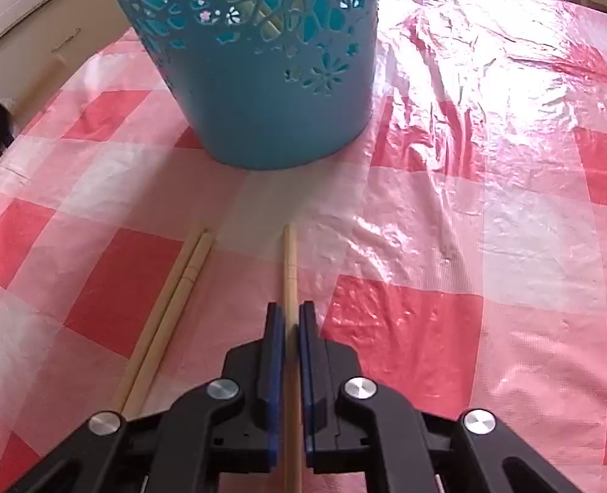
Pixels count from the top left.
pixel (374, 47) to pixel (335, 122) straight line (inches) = 1.6
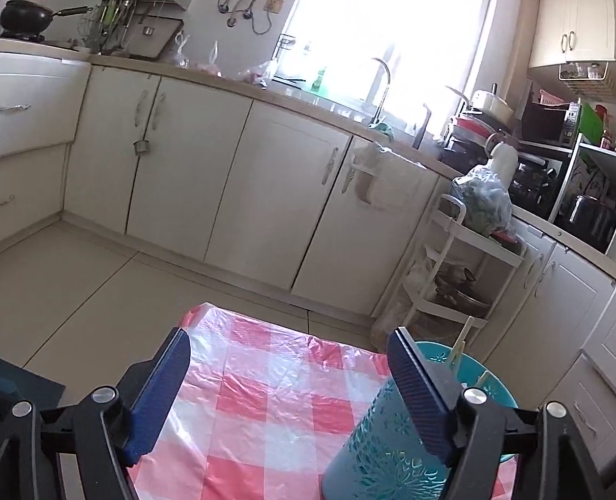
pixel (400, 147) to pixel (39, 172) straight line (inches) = 54.0
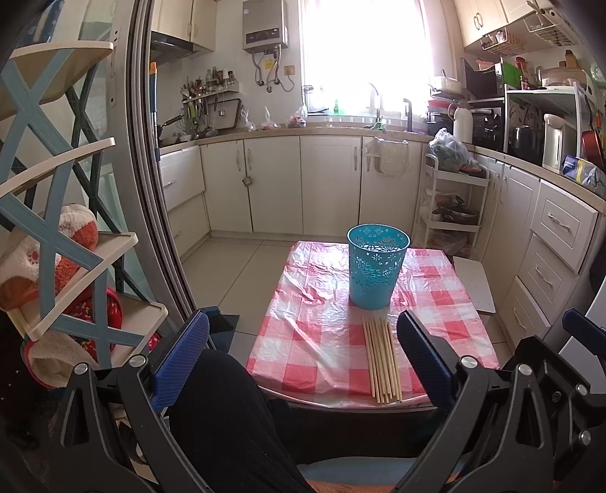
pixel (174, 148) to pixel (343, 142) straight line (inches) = 39.9
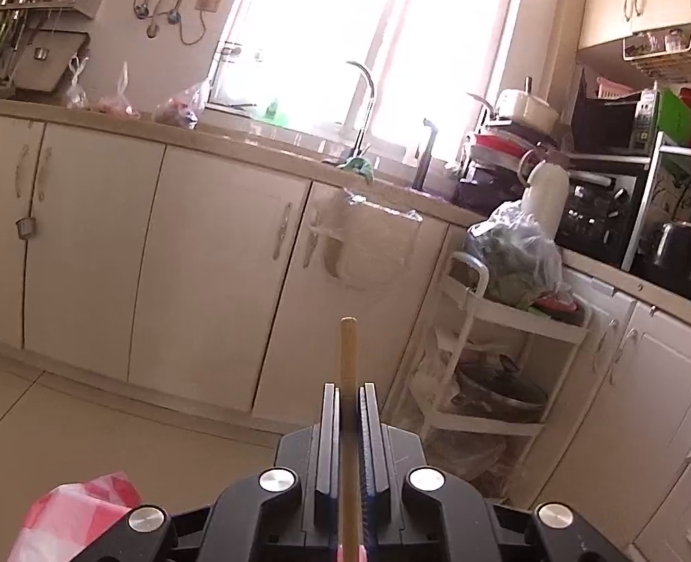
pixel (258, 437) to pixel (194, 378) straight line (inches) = 10.1
